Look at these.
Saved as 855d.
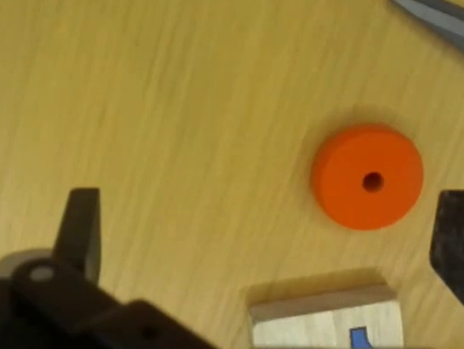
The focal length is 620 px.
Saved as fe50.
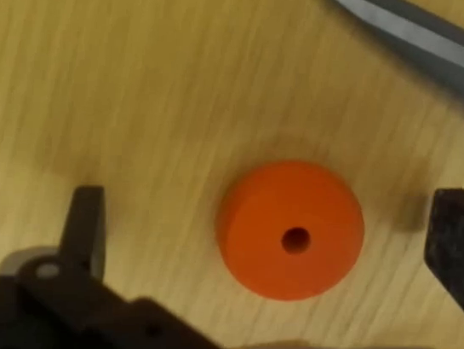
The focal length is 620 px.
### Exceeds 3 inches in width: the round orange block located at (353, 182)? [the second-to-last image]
No.

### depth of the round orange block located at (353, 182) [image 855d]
The camera is 8.3 inches from the round orange block located at (353, 182).

